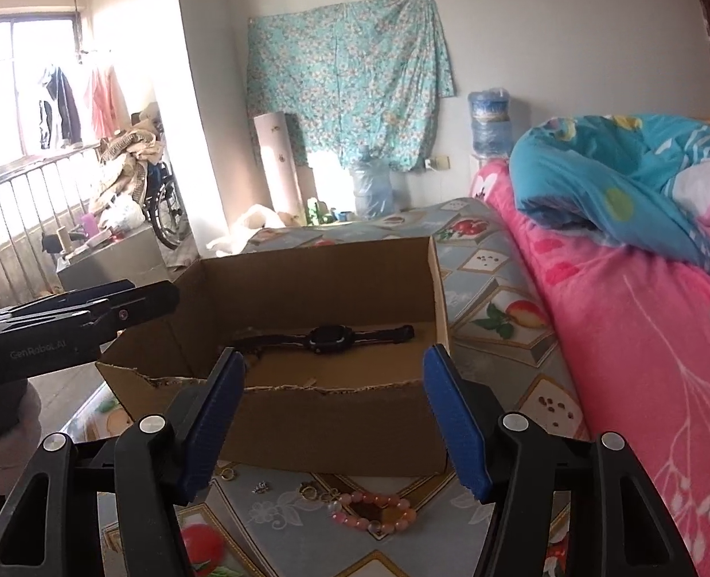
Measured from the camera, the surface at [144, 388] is 22 cm away.
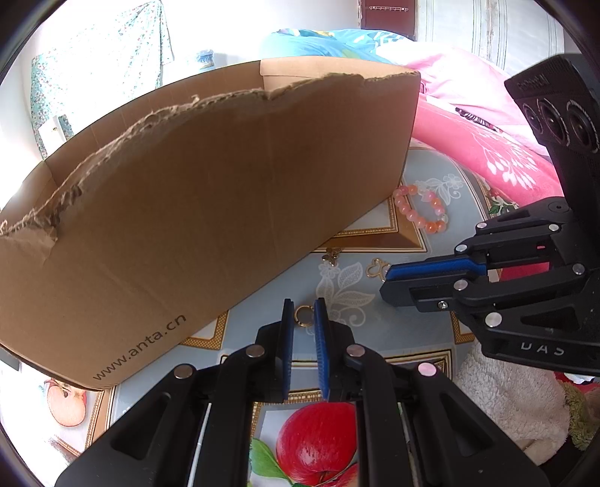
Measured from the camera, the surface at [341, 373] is 7 cm away.
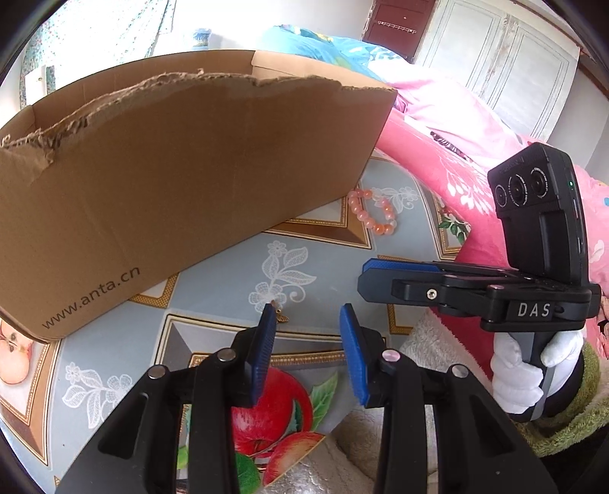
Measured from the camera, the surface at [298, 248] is 17 cm away.
